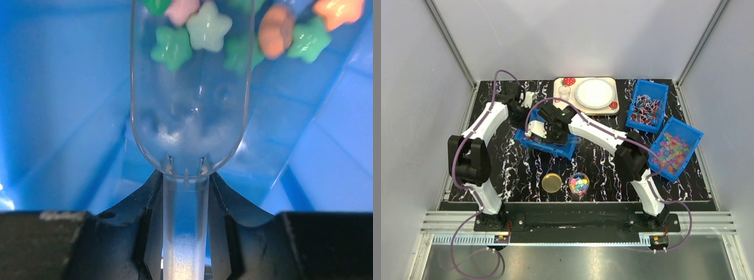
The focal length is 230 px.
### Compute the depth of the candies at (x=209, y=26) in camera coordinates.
Around 4.5 inches.

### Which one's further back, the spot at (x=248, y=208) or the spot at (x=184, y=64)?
It would be the spot at (x=184, y=64).

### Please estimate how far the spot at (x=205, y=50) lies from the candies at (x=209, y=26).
That's roughly 0.4 inches.

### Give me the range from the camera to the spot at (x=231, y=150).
Roughly 4.8 inches.

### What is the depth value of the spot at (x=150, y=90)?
Estimated at 4.7 inches.

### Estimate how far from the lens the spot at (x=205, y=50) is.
It's roughly 4.6 inches from the lens.

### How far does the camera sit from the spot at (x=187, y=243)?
Around 4.5 inches.

